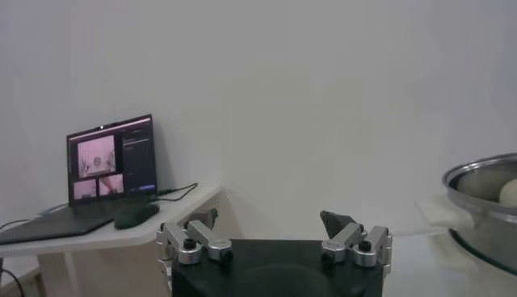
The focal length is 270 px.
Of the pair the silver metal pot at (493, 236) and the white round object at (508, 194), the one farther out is the white round object.
